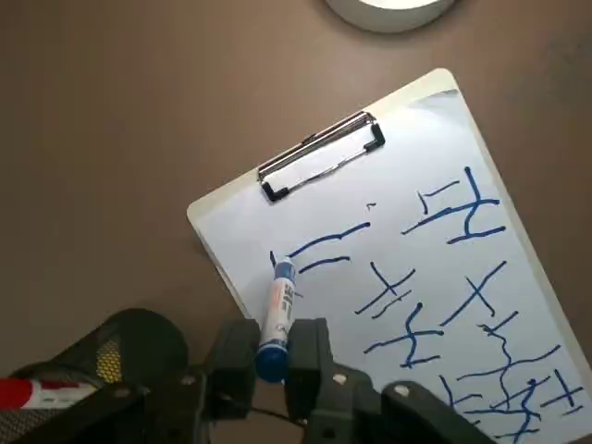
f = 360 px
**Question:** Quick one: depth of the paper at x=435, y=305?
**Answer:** 27.6cm

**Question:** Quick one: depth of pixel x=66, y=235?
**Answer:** 28.8cm

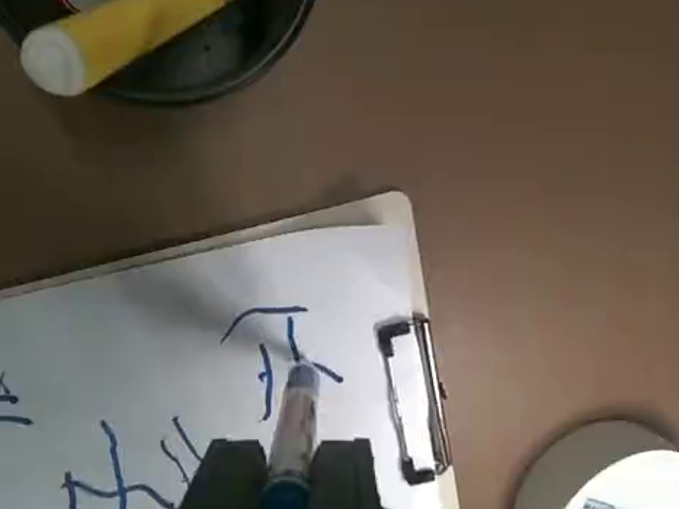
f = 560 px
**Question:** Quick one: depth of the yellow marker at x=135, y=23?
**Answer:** 15.0cm

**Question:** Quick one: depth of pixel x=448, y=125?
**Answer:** 27.6cm

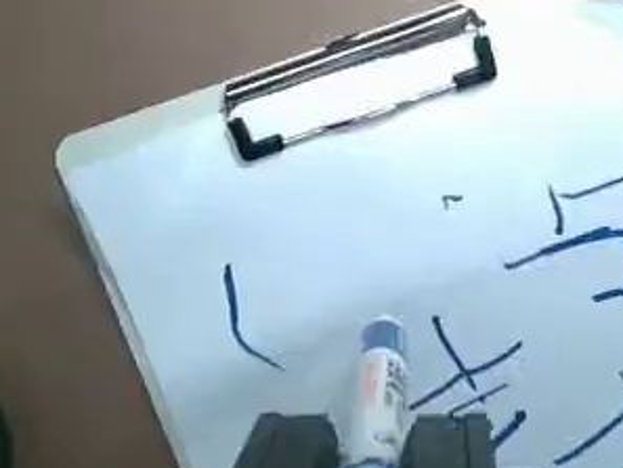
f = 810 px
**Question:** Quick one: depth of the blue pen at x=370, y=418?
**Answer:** 15.2cm

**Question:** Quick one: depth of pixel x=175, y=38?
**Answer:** 29.2cm

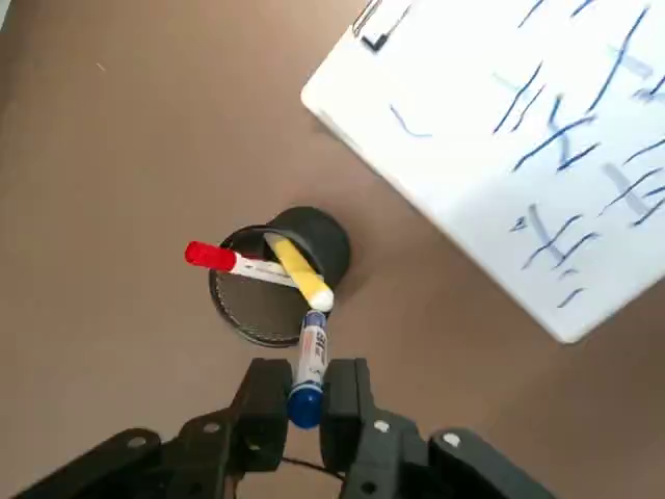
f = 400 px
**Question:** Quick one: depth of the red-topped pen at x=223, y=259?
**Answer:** 26.5cm

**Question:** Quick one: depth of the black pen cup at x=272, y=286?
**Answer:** 29.7cm

